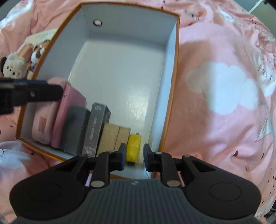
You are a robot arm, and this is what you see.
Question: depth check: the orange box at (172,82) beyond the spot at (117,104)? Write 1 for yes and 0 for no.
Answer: 0

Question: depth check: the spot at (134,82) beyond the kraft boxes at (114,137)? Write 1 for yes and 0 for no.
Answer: 1

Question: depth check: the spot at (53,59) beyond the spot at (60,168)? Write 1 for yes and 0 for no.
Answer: 1

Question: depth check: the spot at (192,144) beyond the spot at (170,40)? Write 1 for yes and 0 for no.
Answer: 0

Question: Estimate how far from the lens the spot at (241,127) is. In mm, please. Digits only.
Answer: 155

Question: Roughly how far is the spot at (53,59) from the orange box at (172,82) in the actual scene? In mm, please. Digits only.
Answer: 215

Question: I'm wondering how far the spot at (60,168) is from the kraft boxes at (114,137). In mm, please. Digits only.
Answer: 132

